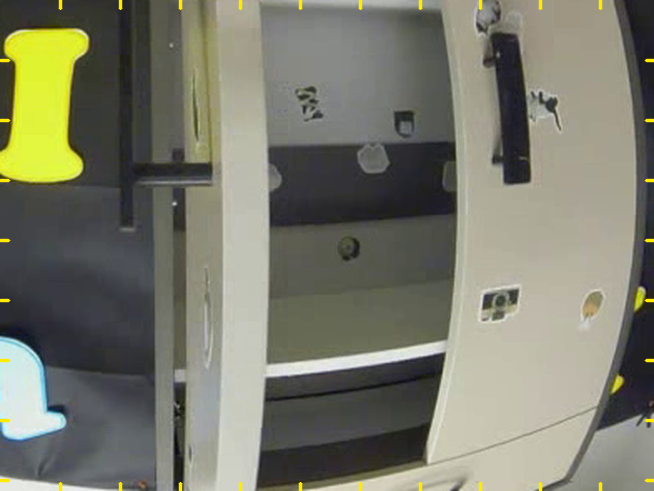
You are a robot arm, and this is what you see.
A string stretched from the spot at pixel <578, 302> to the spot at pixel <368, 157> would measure 382 mm.
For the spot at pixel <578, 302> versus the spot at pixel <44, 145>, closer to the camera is the spot at pixel <578, 302>.
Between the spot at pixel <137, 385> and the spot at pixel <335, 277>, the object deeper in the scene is the spot at pixel <137, 385>.
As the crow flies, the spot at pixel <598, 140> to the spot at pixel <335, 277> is 415 mm.
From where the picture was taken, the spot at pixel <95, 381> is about 894 mm away.
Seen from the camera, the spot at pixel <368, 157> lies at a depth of 748 mm.
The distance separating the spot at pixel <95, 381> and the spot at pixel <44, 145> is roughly 503 mm.
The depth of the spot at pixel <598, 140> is 486 mm.
